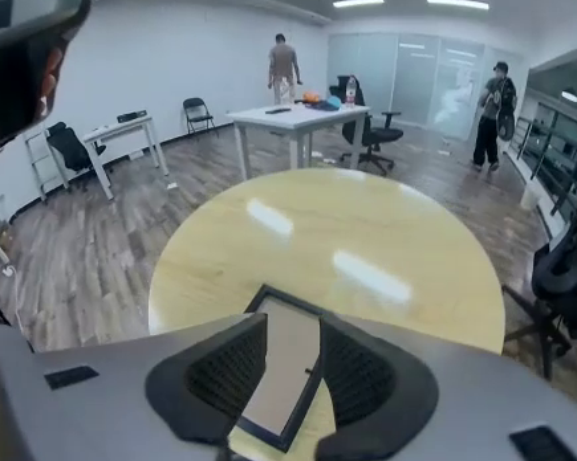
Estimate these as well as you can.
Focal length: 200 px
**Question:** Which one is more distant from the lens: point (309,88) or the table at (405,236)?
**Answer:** point (309,88)

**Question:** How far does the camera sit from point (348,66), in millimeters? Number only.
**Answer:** 4671

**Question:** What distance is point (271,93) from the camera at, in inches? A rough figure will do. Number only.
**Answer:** 176

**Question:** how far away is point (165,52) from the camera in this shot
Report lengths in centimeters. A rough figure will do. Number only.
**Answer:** 250

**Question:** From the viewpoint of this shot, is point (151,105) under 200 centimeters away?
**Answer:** no

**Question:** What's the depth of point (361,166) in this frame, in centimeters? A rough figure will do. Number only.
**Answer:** 232

